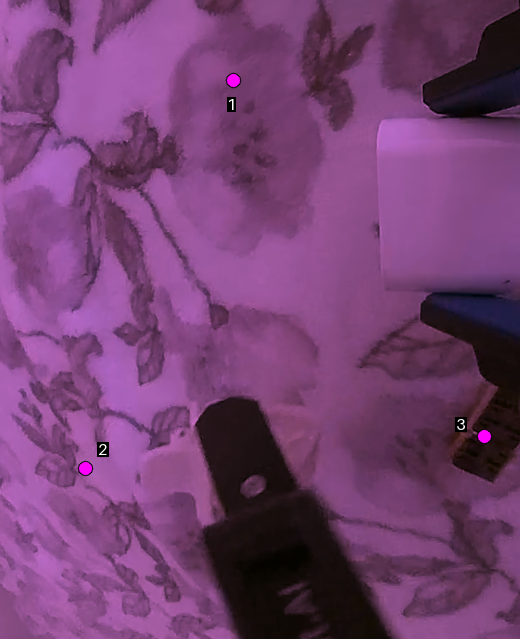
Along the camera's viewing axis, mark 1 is 15 cm out.
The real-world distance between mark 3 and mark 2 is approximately 23 cm.
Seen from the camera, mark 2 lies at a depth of 29 cm.
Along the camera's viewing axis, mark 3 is 15 cm out.
